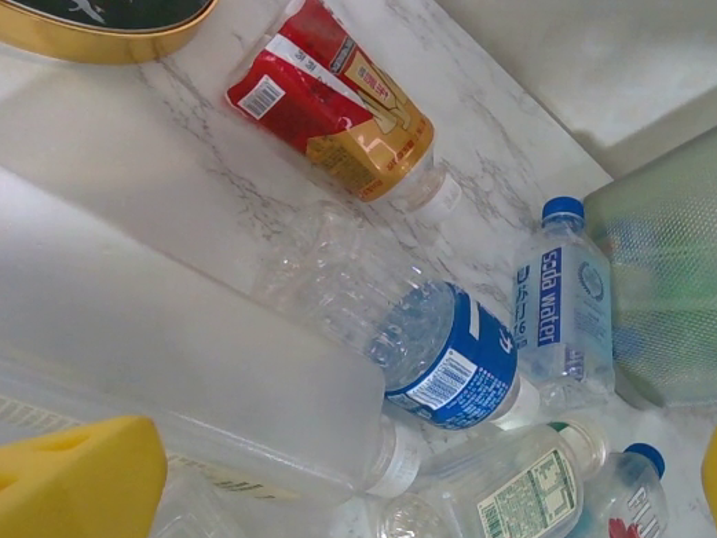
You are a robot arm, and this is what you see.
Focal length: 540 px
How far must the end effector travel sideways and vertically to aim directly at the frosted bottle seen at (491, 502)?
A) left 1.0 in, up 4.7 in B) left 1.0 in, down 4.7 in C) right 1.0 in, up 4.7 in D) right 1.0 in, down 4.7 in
D
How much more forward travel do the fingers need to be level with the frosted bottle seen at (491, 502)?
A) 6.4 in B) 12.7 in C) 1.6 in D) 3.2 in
D
